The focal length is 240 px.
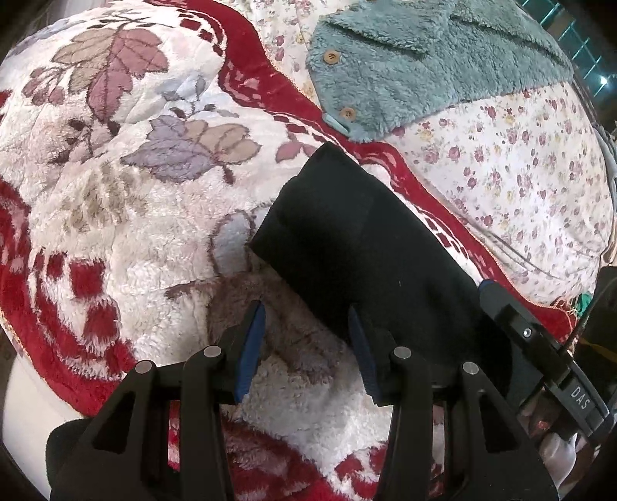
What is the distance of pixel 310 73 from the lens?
1.097ft

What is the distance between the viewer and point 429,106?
300 mm

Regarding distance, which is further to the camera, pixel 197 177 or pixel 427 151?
pixel 427 151

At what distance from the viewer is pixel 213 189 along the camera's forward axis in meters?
0.170

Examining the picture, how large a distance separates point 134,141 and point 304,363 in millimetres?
241

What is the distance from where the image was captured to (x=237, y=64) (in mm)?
272

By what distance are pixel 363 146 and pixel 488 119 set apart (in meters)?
0.293

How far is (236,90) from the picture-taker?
0.930 feet

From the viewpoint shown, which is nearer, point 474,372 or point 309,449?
point 474,372

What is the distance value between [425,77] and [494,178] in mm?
242

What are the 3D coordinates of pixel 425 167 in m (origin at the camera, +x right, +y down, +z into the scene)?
(0.221, -0.156, 0.377)

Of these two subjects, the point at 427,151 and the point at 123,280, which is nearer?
the point at 123,280

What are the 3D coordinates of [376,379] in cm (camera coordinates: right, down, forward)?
(2.4, 4.2, 6.8)

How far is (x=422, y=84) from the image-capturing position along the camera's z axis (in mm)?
290

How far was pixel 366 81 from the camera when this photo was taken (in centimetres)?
31.2

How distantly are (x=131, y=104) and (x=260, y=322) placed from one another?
0.840ft

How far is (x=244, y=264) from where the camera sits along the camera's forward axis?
0.151m
